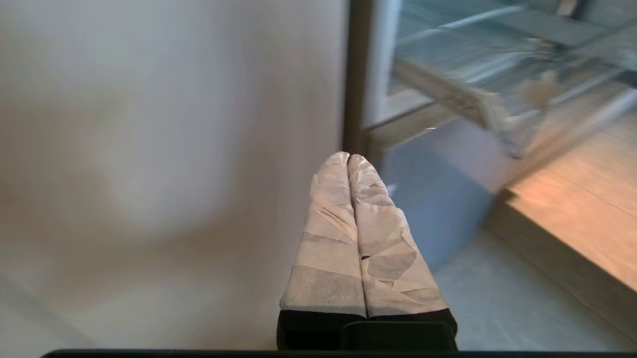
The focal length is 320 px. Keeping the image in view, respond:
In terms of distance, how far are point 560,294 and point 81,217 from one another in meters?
1.489

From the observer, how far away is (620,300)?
46.55 inches

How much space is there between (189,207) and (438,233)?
2.553ft

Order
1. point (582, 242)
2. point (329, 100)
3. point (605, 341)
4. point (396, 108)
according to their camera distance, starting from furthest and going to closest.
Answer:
point (582, 242), point (605, 341), point (396, 108), point (329, 100)

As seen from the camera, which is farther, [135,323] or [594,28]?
[594,28]

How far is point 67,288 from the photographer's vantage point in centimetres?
44.4

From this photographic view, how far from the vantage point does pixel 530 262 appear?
1.295 m

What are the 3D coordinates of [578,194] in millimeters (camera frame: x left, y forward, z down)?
(-1255, 1554, 60)

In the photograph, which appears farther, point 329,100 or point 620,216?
point 620,216

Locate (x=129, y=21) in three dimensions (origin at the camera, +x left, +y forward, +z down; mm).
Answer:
(181, 307, -153)

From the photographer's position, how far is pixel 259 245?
0.647 meters

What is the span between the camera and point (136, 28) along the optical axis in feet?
1.029

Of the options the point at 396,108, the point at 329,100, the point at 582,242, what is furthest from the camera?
the point at 582,242

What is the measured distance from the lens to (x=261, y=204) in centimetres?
57.9

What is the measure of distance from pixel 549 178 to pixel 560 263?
528 mm

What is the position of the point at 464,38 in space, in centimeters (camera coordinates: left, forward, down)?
(-30.8, 68.4, -30.6)

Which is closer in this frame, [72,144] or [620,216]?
[72,144]

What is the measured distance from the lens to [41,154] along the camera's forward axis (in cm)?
33.0

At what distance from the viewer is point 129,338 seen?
588 mm

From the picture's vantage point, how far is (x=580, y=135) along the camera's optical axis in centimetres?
179.3

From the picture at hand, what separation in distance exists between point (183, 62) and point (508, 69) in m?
0.694

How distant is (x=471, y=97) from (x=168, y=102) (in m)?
0.407

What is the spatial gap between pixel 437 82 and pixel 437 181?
0.980 feet
